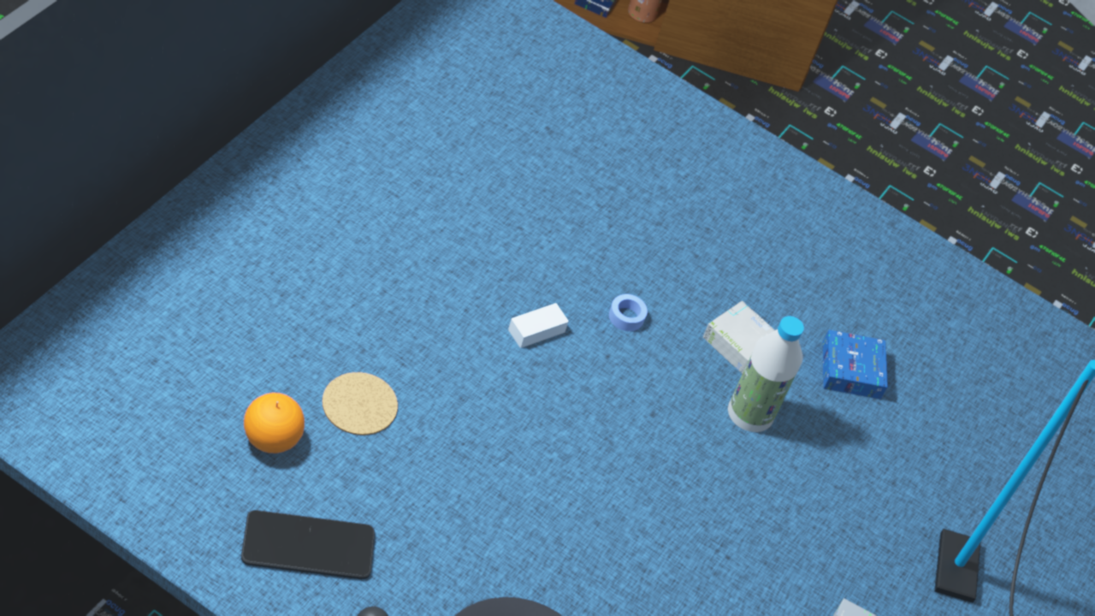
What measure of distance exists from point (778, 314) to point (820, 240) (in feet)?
0.536

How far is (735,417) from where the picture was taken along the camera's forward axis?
2532 millimetres

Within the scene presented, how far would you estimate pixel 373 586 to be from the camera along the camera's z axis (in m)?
2.283

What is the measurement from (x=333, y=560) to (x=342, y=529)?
46mm

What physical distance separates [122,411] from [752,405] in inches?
31.13

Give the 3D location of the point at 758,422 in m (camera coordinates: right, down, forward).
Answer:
(0.273, 0.148, 2.518)

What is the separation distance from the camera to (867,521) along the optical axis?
2.481 metres

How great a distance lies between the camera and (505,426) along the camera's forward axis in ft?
8.083

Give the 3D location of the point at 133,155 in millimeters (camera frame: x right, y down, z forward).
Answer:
(-522, -192, 2449)

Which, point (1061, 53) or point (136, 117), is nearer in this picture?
point (136, 117)

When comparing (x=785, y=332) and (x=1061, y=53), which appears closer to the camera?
(x=785, y=332)

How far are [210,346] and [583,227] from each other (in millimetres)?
560

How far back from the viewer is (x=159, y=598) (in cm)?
327.3

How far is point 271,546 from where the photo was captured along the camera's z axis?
228.0 cm

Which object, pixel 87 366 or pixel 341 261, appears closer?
pixel 87 366

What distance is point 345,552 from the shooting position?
2294 mm

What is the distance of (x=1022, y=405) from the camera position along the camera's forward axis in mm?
2654

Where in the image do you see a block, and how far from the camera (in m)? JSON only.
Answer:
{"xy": [538, 325], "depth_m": 2.546}
